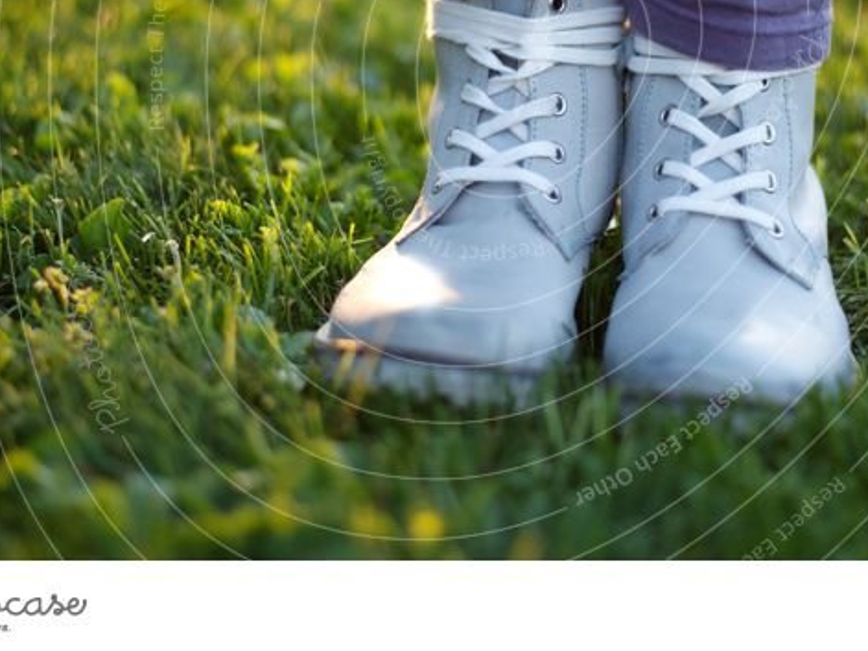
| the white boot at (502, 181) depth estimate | 75.3 cm |
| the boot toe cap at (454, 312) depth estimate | 71.0 cm |
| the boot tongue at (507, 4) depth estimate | 76.6 cm |
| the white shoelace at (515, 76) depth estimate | 76.3 cm |
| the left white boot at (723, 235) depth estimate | 73.8 cm |
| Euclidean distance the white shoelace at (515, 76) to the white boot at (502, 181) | 4.1 cm |
